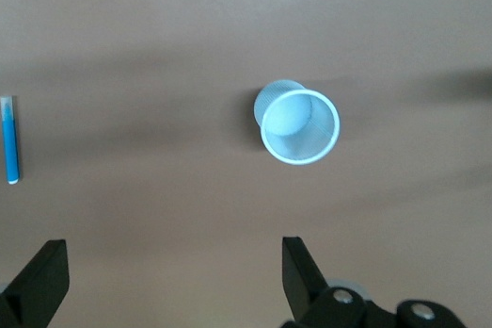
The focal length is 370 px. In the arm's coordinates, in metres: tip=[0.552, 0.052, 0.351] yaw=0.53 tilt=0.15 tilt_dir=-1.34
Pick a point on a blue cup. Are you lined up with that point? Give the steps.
Blue cup: at (296, 119)
Where the gripper would land: (200, 90)
Error right in the picture ~ 0.134 m
Error up in the picture ~ -0.040 m
Picture right, in the arm's axes = (cos(yaw), sin(yaw)) = (cos(0.53), sin(0.53)) = (0.863, 0.506)
Picture up, in the arm's axes = (-sin(yaw), cos(yaw)) = (-0.506, 0.863)
Move = error right * picture right + error up * picture up = 0.134 * (0.863, 0.506) + (-0.040) * (-0.506, 0.863) = (0.136, 0.033) m
Target = tip + move = (0.552, 0.052) + (0.136, 0.033) = (0.688, 0.085) m
Distance to move = sqrt(0.136**2 + 0.033**2) = 0.140 m
Lined up (within 0.02 m)? 0.140 >= 0.02, so no
